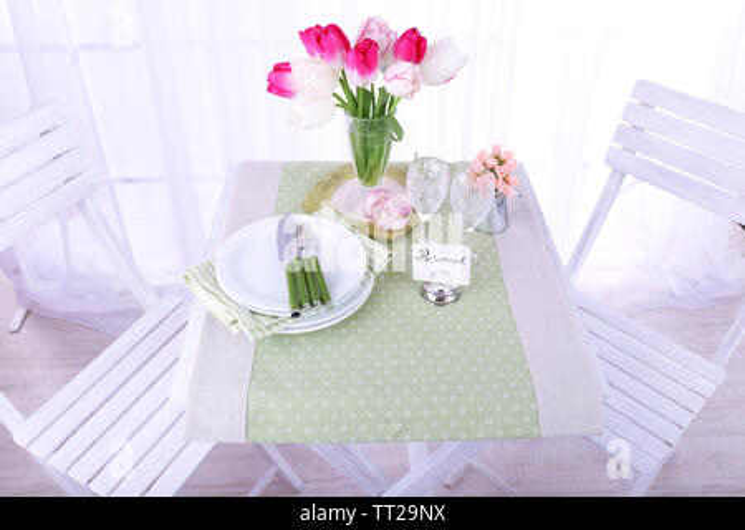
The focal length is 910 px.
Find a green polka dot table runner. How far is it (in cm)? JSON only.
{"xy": [411, 358], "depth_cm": 148.6}
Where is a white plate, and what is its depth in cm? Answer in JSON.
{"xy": [267, 270], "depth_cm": 158.4}
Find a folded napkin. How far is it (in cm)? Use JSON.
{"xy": [267, 322], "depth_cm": 149.6}
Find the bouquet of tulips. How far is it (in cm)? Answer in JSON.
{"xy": [360, 80], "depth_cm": 151.8}
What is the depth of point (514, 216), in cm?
176.8
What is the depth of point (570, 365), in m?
1.471
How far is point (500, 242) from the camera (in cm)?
170.7
